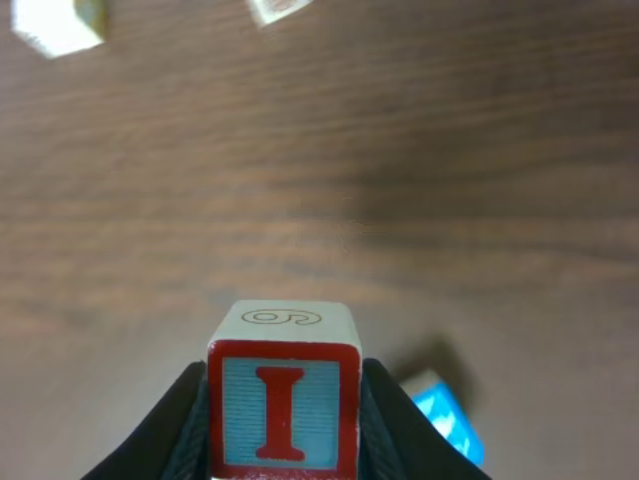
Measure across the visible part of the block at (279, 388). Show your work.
Actual span: about 2.8 cm
Opposite edges: (209, 388), (358, 390)
Span in the image = sqrt((358 - 209)^2 + (390 - 388)^2) = 149 px
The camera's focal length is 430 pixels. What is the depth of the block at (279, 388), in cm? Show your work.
Distance = focal length * actual span / span in the image = 430 * 2.8 / 149 = 8.1 cm
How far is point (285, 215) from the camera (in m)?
0.216
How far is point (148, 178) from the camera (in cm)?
23.3
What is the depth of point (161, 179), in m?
0.232
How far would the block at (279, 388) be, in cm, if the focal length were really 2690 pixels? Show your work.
Distance = focal length * actual span / span in the image = 2690 * 2.8 / 149 = 50.6 cm
